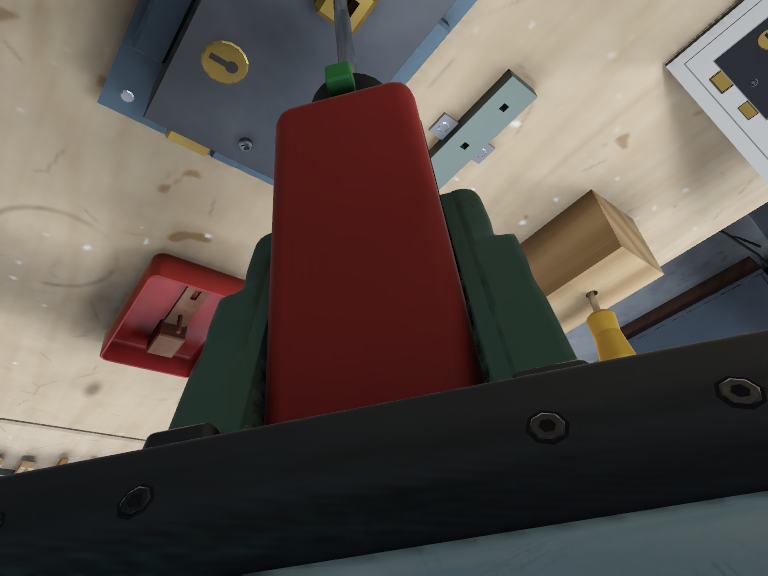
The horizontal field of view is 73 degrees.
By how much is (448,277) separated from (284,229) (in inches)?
1.64

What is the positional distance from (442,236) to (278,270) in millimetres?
37

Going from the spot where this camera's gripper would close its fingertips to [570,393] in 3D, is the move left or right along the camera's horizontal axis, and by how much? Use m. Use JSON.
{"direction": "right", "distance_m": 0.026}

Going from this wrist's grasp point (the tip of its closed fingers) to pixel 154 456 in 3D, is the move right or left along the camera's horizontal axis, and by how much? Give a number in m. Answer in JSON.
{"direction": "left", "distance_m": 0.027}

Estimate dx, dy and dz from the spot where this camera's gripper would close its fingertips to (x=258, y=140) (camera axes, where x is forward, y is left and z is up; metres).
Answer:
(0.186, 0.078, 0.082)

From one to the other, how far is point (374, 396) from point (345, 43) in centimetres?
15.9

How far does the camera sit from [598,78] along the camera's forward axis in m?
0.38

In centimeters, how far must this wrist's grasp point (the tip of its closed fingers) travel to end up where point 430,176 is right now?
3.4

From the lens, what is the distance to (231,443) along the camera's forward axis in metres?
0.07

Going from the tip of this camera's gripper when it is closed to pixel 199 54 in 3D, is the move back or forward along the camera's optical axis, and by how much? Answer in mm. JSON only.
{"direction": "forward", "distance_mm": 138}

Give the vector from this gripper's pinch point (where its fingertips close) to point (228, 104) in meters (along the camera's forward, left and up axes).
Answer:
(0.164, 0.091, 0.098)

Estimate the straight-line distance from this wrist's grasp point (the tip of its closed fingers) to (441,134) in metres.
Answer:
0.27

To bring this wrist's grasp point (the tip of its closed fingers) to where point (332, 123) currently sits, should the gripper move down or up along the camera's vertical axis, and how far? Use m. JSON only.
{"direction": "up", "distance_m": 0.031}

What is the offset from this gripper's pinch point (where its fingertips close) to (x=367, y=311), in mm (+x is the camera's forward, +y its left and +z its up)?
(-50, 0, -18)

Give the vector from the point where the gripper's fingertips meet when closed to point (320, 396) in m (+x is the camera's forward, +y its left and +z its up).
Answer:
(-0.059, 0.008, -0.033)

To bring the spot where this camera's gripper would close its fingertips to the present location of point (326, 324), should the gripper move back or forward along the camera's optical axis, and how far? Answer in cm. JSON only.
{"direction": "back", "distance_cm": 5.0}

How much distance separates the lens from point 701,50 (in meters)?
0.35

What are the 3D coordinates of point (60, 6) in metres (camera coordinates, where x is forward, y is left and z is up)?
(0.300, 0.187, 0.163)

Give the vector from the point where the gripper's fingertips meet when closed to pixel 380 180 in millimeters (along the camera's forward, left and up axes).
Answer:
(-28, -3, 12)

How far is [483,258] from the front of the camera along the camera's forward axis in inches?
4.37
